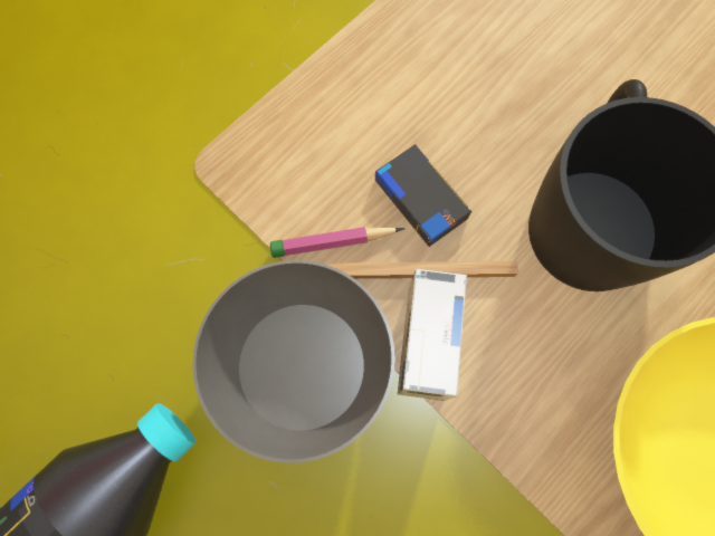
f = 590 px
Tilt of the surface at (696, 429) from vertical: 90°
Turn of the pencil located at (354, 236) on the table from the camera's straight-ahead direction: 80°
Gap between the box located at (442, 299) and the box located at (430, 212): 2.9cm
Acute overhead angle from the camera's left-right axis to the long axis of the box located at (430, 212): 54°
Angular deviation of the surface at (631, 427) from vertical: 46°
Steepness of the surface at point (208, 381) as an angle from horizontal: 76°
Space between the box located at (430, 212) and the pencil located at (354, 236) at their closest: 0.6cm
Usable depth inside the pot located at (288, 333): 4.5cm
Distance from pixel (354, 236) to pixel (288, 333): 7.3cm
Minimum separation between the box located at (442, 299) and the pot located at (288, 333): 0.6cm
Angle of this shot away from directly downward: 15°
